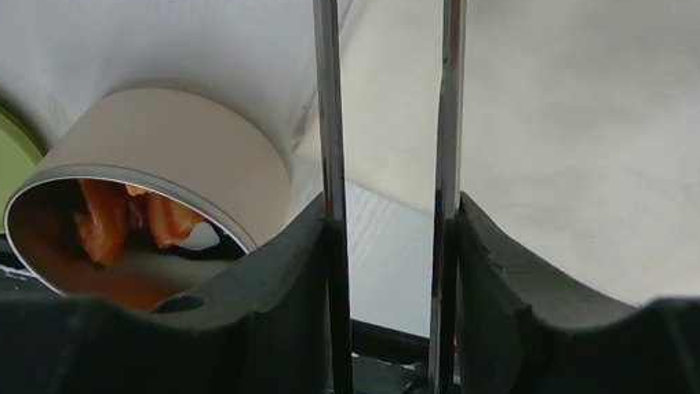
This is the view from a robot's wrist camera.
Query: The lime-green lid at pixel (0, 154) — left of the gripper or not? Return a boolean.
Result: true
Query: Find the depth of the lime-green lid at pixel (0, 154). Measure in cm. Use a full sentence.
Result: Measured from the camera, the lime-green lid at pixel (0, 154) is 27.8cm away.
